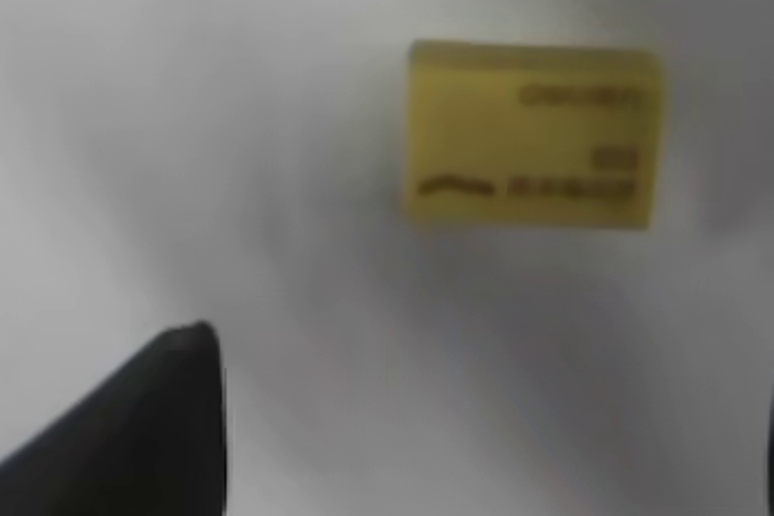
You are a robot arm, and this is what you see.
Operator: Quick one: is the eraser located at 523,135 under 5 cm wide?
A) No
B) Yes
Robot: B)
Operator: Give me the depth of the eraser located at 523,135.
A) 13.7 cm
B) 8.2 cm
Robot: A)
